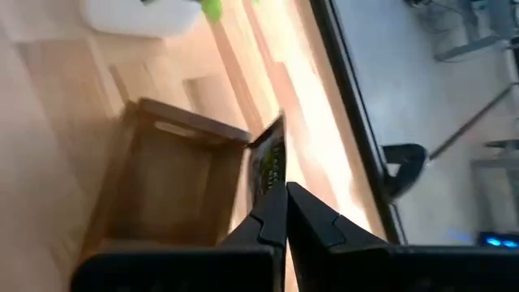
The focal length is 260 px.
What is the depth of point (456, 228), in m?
2.18
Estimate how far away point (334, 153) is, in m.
0.30
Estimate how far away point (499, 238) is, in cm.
233.7
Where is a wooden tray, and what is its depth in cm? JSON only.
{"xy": [166, 199], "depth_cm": 19.2}
